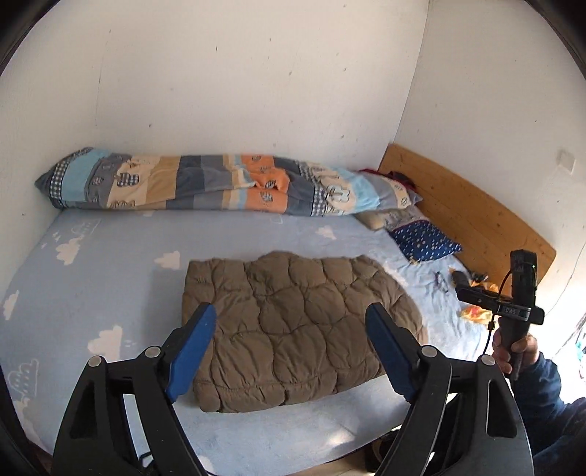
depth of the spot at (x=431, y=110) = 108.7 centimeters.
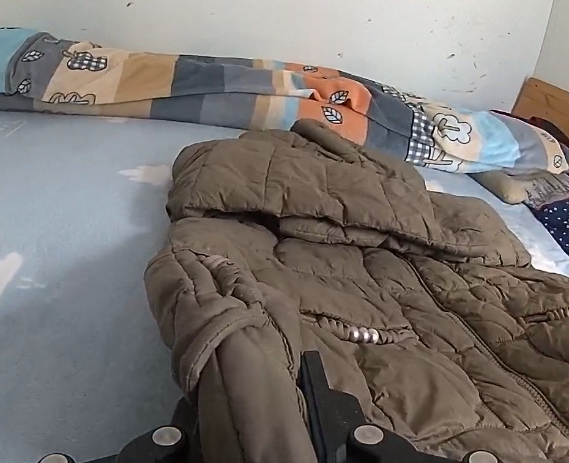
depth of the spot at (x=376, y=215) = 40.0 centimeters.
